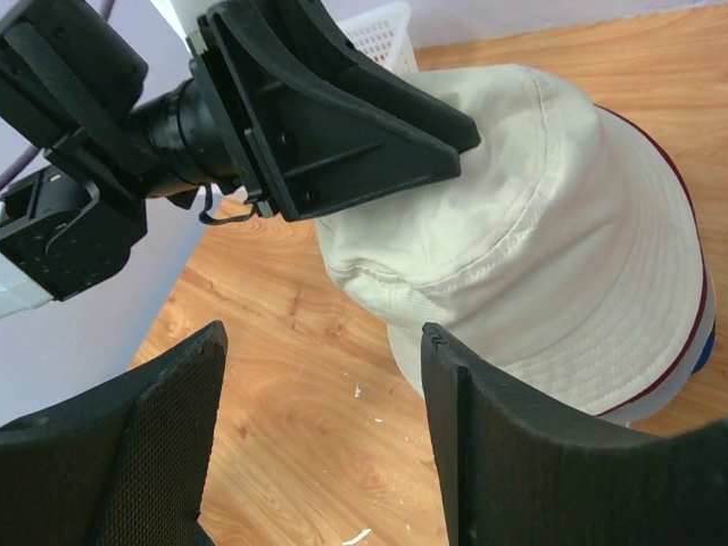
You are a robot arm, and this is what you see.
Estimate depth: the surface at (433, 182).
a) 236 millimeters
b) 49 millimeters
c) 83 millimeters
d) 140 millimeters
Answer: a
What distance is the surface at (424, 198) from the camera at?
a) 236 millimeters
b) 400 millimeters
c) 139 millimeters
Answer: a
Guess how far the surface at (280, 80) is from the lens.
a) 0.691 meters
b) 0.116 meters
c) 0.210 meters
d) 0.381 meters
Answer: c
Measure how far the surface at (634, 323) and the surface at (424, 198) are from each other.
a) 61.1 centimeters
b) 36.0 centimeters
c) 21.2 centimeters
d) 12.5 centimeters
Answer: d
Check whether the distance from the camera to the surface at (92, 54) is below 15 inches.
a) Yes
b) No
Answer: a
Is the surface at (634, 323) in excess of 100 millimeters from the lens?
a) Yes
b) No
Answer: a
